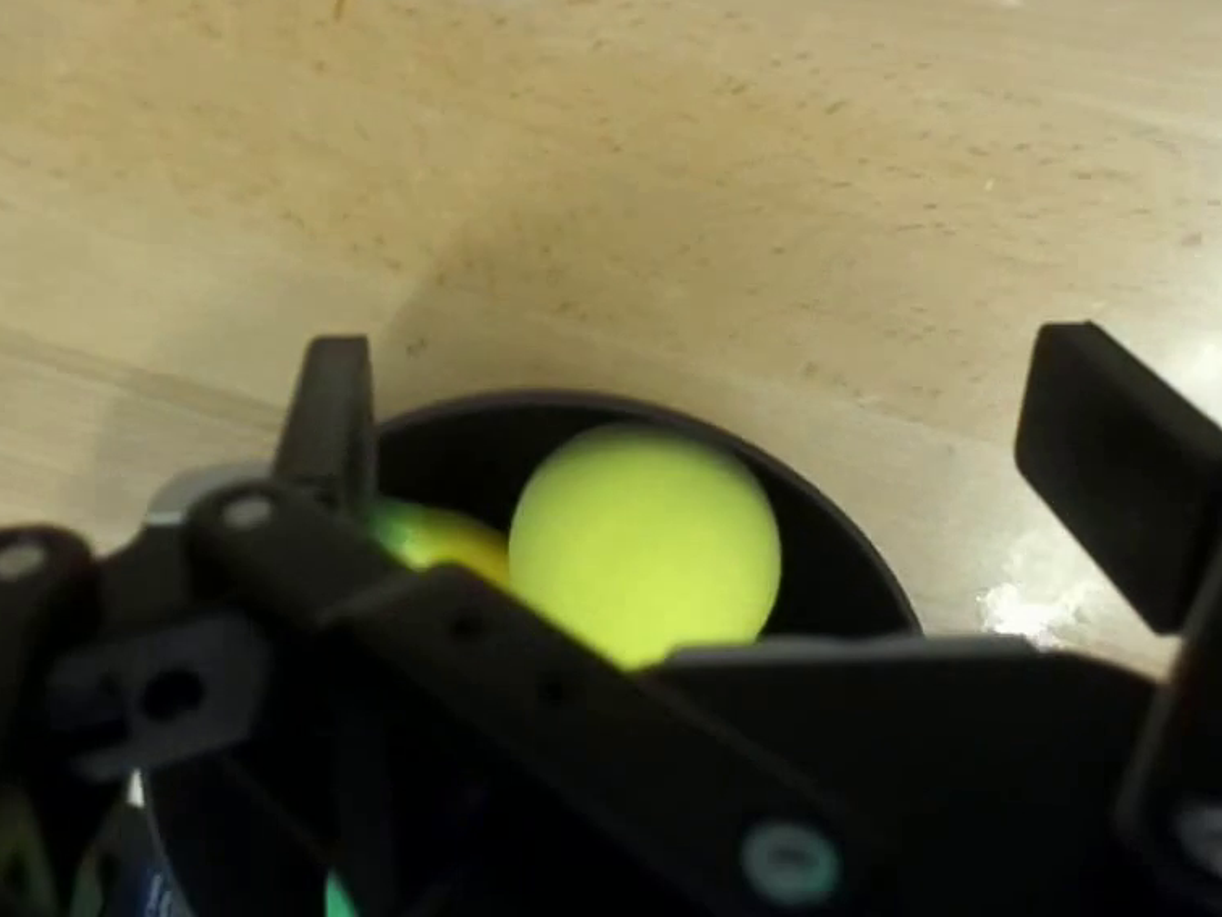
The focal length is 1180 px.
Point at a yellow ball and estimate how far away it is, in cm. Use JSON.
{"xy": [648, 545], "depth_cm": 25.4}
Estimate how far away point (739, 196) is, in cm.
29.3
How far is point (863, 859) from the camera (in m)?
0.07
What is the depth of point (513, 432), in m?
0.29
